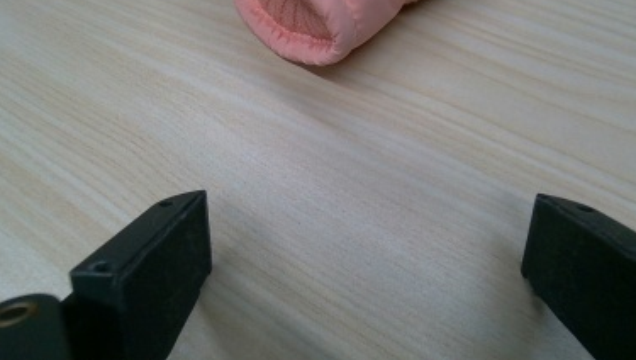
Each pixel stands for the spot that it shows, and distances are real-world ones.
I want to know how far the spot at (248, 189) is from the spot at (623, 311). Tell me briefly.
It's about 9.2 centimeters.

I want to know how far the spot at (43, 84) is from the spot at (579, 75). Tell me briefly.
It's about 19.5 centimeters.

I want to know how far the spot at (16, 191) is from the spot at (299, 172). Tell me briefly.
It's about 8.7 centimeters.

